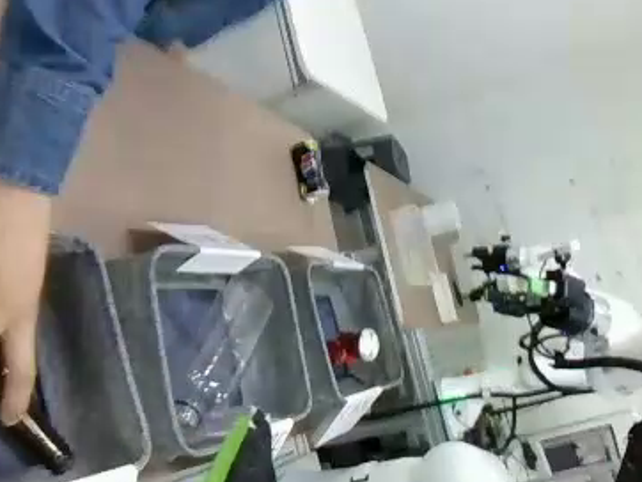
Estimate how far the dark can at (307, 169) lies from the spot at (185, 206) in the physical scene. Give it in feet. roughly 1.3 ft
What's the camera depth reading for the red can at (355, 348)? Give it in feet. roughly 3.3 ft
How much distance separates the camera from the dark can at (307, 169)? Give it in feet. roughly 4.1 ft
